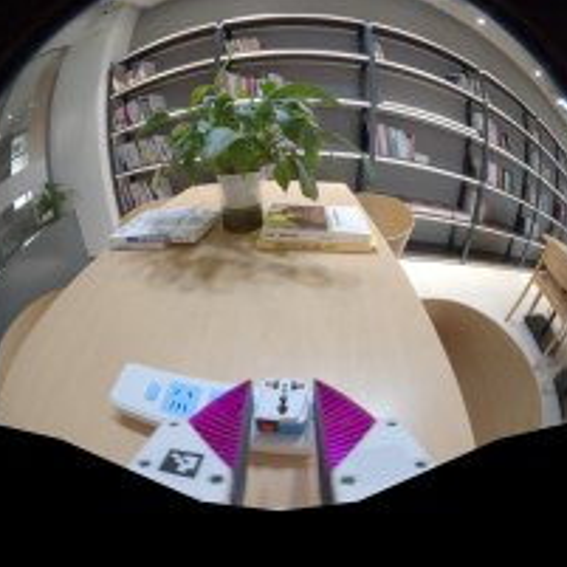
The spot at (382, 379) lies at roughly 0.23 metres from the camera.
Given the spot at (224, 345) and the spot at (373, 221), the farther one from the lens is the spot at (373, 221).
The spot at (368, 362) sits 0.25 metres from the camera.
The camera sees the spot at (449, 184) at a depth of 1.76 metres.
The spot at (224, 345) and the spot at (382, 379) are 0.18 metres apart.
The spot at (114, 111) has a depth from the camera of 1.36 metres.
